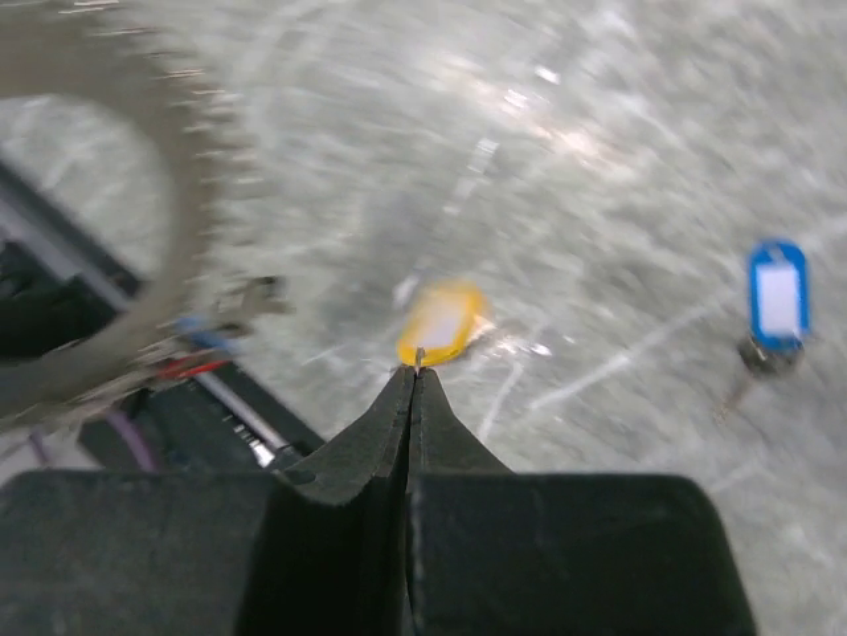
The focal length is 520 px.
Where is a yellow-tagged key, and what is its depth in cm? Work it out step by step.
Position in the image: (442, 325)
Opposite edges: (413, 310), (470, 341)
Span in the image = √((470 − 413)² + (341 − 310)²) = 65 px
True span ≈ 3.9 cm
Depth = focal length × true span / span in the image = 520 × 3.9 / 65 = 31.2 cm
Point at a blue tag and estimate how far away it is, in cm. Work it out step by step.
Position in the image: (777, 261)
Opposite edges: (776, 240), (781, 350)
Span in the image = √((781 − 776)² + (350 − 240)²) = 110 px
True span ≈ 5.0 cm
Depth = focal length × true span / span in the image = 520 × 5.0 / 110 = 23.6 cm
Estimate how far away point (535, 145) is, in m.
0.272
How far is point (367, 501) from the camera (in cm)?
5.1
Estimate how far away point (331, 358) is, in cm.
33.5
